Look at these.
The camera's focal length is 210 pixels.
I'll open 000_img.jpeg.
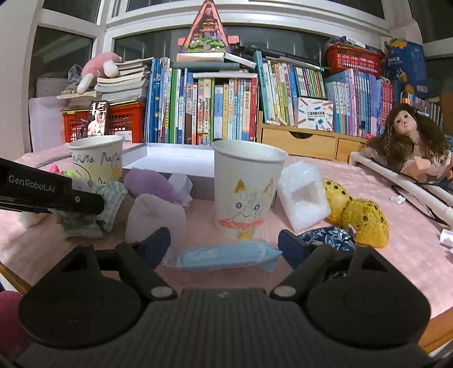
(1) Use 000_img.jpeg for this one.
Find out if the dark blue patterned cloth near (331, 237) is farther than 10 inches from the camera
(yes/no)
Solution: no
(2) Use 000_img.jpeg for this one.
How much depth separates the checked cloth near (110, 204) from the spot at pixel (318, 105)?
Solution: 15.8 inches
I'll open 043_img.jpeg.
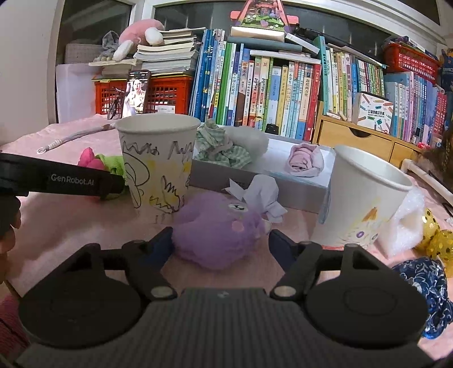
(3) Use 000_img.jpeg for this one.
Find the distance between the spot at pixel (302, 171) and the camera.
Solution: 8.4 inches
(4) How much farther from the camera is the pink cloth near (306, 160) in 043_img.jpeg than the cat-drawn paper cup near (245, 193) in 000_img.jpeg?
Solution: 4.4 inches
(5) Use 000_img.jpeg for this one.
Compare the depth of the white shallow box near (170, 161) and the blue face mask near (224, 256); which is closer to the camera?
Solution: the blue face mask
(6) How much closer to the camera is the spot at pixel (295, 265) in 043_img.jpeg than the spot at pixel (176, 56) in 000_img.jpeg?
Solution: 20.9 inches
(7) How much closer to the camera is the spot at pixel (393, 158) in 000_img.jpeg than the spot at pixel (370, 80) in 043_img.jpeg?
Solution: 4.2 inches
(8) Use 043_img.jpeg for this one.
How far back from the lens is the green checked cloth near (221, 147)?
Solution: 10.9 inches
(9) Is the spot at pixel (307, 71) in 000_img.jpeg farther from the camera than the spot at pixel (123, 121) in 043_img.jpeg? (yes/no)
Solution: yes
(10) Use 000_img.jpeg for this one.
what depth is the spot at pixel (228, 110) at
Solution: 25.3 inches
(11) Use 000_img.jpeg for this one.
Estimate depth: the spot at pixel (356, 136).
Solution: 22.3 inches
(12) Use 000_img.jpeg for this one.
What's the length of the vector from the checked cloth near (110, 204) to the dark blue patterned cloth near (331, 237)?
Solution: 7.7 inches
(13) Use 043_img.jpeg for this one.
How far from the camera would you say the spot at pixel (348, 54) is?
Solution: 18.4 inches
